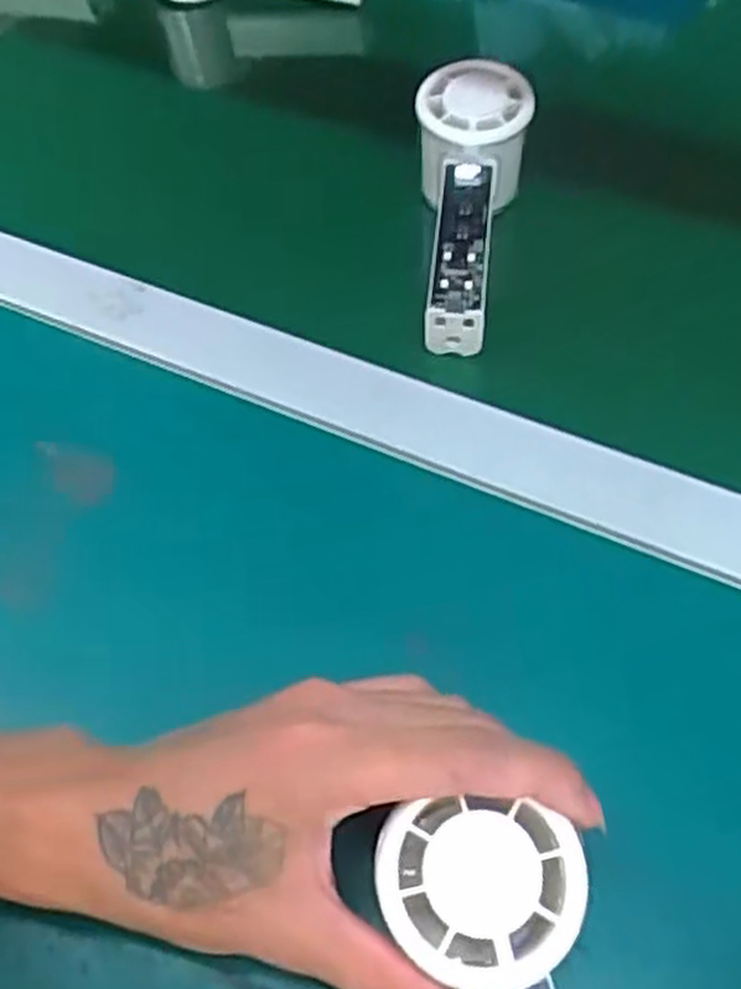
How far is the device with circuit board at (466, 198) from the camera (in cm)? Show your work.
Opposite edges: (474, 58), (474, 356)
Physical size ≈ 14.6 cm
Apparent size = 356 − 58 = 298 px
Focal length ≈ 890 px
Distance = focal length × physical size ÷ apparent size = 890 × 14.6 ÷ 298 = 43.6 cm
